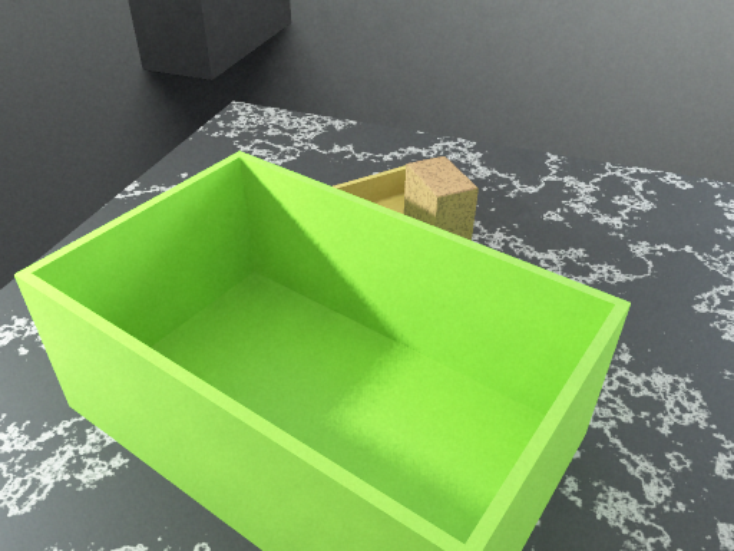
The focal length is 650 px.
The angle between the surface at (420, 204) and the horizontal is 90°.
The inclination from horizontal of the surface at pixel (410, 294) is 90°.
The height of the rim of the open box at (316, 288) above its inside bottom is 0.117 m.
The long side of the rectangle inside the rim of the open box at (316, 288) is 0.304 m.
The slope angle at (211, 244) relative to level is 90°.
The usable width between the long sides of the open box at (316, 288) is 0.184 m.
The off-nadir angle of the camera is 51°.
